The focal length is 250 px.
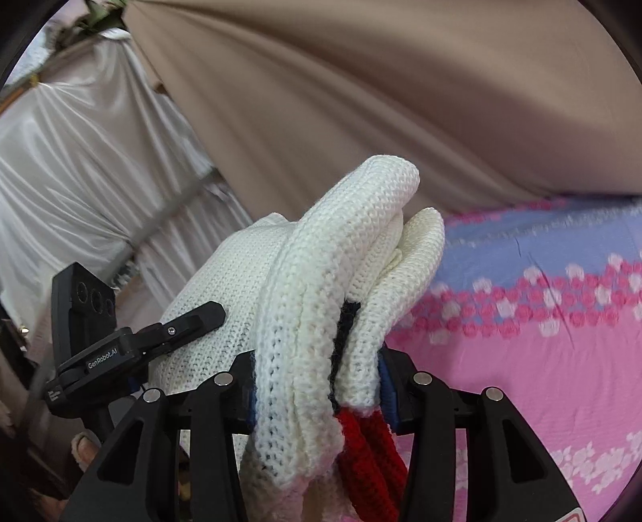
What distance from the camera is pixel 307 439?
71mm

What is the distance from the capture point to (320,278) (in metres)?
0.089

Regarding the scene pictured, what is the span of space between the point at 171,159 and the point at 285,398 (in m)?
0.673

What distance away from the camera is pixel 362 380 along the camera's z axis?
92mm

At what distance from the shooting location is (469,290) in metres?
0.398

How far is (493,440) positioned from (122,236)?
0.633 metres

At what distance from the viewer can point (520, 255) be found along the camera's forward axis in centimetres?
35.9

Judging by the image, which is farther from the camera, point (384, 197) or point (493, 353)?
point (493, 353)

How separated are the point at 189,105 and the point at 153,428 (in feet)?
2.244

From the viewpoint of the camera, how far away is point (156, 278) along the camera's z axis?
477 millimetres

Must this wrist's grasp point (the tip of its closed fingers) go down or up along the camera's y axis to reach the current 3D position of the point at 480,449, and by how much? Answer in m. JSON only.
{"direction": "down", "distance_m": 0.020}

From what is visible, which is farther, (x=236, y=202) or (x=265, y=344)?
(x=236, y=202)

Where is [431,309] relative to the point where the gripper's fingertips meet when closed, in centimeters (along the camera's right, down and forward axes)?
(20.3, 3.9, 29.7)

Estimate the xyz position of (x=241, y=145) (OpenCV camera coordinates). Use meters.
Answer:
(-0.203, -0.311, 0.551)

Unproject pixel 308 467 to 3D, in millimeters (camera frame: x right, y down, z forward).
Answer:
(-5, 71, 68)

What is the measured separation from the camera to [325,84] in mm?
392

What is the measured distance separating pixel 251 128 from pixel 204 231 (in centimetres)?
28.4

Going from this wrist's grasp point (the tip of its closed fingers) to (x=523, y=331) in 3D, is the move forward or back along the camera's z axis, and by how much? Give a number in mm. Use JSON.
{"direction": "forward", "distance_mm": 146}

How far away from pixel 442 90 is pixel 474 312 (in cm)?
37.5

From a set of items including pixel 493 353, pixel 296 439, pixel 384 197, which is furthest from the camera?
pixel 493 353

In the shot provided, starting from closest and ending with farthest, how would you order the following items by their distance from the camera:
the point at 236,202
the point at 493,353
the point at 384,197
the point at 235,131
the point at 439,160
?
the point at 384,197 → the point at 493,353 → the point at 439,160 → the point at 235,131 → the point at 236,202

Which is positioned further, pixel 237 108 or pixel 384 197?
pixel 237 108

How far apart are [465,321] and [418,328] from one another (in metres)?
0.089

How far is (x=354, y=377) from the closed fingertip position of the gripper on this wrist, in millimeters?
39

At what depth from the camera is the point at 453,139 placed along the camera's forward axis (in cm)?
39.4

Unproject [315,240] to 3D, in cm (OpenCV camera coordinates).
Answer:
(-0.2, -1.0, 9.3)

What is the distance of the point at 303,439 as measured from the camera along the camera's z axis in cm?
7.1
